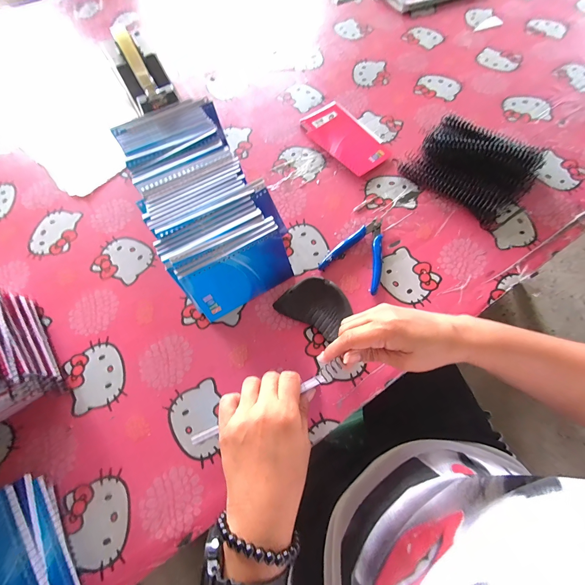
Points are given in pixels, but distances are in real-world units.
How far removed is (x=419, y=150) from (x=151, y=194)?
0.415 meters

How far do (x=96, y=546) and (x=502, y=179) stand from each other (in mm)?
685

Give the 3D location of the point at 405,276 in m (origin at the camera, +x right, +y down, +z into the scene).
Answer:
(0.157, -0.022, 0.387)

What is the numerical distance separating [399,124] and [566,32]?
473 mm

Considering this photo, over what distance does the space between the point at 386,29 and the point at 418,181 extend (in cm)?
42.1

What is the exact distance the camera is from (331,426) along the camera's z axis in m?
0.323

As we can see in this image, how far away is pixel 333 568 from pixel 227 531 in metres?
0.220

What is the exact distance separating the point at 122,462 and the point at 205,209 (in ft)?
1.023

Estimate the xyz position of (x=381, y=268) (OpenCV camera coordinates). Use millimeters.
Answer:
(123, -33, 386)

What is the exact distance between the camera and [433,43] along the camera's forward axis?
0.580 metres

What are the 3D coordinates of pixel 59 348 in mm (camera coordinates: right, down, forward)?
(-306, 74, 365)

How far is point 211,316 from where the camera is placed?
367 mm

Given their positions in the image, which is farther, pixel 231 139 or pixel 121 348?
pixel 231 139

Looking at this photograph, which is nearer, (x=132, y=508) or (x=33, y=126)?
(x=132, y=508)

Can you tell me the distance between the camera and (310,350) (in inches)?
13.99

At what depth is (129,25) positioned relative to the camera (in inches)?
26.49

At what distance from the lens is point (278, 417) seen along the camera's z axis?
0.742 ft

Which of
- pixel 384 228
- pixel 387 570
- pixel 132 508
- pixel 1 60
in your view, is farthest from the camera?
pixel 1 60

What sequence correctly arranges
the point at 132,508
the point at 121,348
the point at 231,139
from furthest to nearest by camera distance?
the point at 231,139
the point at 121,348
the point at 132,508

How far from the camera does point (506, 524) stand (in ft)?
0.680

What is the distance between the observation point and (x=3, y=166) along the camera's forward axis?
1.615 feet

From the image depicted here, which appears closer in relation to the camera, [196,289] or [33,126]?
[196,289]

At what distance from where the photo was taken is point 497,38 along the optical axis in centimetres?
58.7
